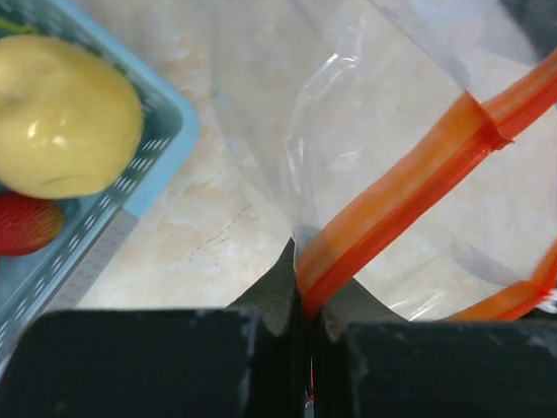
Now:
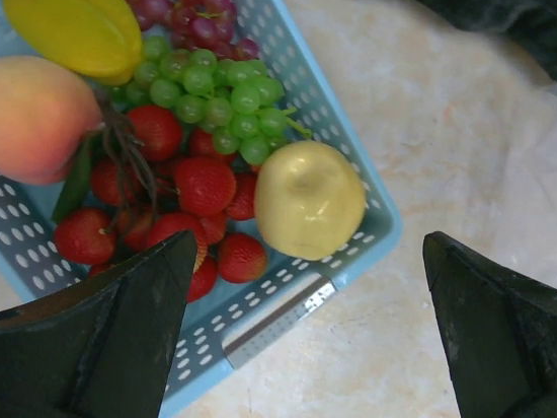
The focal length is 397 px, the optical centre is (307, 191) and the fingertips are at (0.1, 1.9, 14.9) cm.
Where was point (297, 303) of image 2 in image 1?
[89, 251]
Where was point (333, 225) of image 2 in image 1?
[82, 141]
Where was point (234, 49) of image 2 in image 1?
out of view
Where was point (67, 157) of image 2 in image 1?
out of view
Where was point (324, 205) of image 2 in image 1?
[54, 119]
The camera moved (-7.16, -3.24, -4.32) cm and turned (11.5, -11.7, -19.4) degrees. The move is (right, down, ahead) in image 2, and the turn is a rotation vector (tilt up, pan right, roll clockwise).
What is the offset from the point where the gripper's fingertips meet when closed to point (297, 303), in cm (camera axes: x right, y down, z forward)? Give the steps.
Same point in image 1: (89, 251)
Lens distortion: small
Corrected for the turn = (89, 251) rotated by (-11.5, 11.7, 19.4) degrees = (159, 265)
Shift in x = 159 − 297 = -138 px
Pixels from centre = 159 − 307 = -148 px
Depth = (focal length × move right − pixels from centre × move ahead) ÷ shift = (397 × (-7.16) − (-148) × (-4.32)) ÷ (-138) = (-2842.52 − 639.36) ÷ (-138) = -3481.88 ÷ (-138) = 25.2 cm
Right of the camera = (x − centre x) × depth ÷ focal length = (297 − 307) × 25.2 ÷ 397 = -0.6 cm
Down from the camera = (y − centre y) × depth ÷ focal length = (303 − 191) × 25.2 ÷ 397 = 7.1 cm
Offset = (right, down, depth) − fingertips = (-0.6, 7.1, 25.2) − (0.1, 1.9, 14.9) = (-0.7, 5.2, 10.3) cm
Between the fingers? no
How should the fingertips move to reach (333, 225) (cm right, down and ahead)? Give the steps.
Same point in image 1: (82, 141)
Lens distortion: small
Corrected for the turn = (82, 141) rotated by (-11.5, 11.7, 19.4) degrees = (194, 169)
Shift in x = 194 − 333 = -139 px
Pixels from centre = 194 − 307 = -113 px
Depth = (focal length × move right − pixels from centre × move ahead) ÷ shift = (397 × (-7.16) − (-113) × (-4.32)) ÷ (-139) = (-2842.52 − 488.16) ÷ (-139) = -3330.68 ÷ (-139) = 24.0 cm
Right of the camera = (x − centre x) × depth ÷ focal length = (333 − 307) × 24.0 ÷ 397 = 1.6 cm
Down from the camera = (y − centre y) × depth ÷ focal length = (225 − 191) × 24.0 ÷ 397 = 2.1 cm
Offset = (right, down, depth) − fingertips = (1.6, 2.1, 24.0) − (0.1, 1.9, 14.9) = (1.5, 0.2, 9.1) cm
Between the fingers? no
